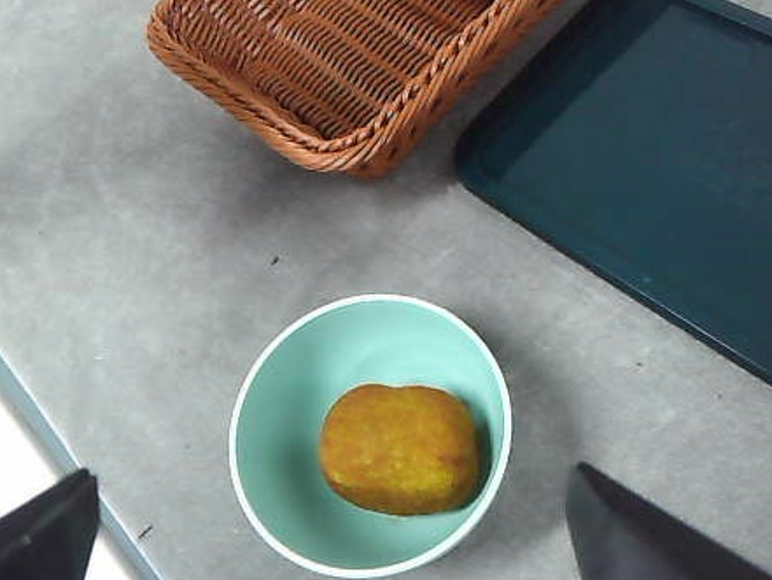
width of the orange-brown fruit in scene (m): 0.070
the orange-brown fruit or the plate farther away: plate
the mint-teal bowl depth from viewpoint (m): 0.364
